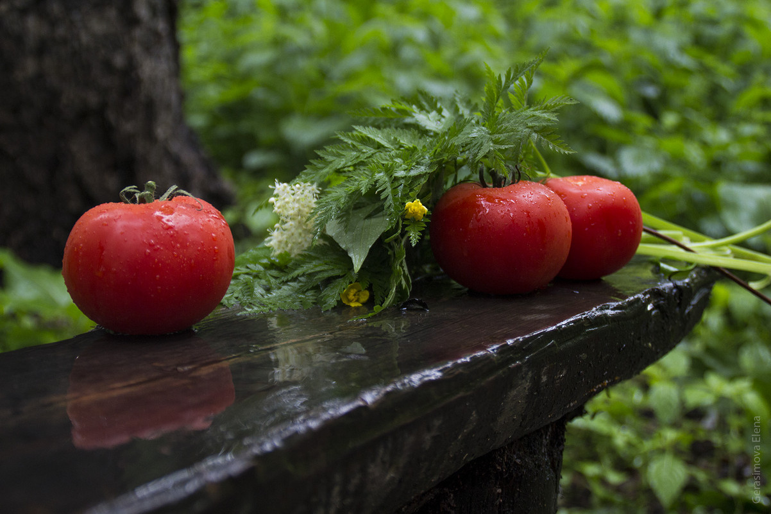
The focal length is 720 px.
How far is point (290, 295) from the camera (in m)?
0.376
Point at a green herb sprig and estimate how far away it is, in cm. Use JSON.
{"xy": [394, 182], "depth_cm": 35.9}
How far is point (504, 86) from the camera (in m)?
0.382
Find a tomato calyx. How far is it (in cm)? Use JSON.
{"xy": [149, 194], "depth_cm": 33.2}
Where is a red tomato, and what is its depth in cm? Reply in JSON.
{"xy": [149, 264], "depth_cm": 31.1}
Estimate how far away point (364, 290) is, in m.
0.377
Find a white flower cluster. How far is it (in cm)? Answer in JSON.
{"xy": [292, 217], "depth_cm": 38.8}
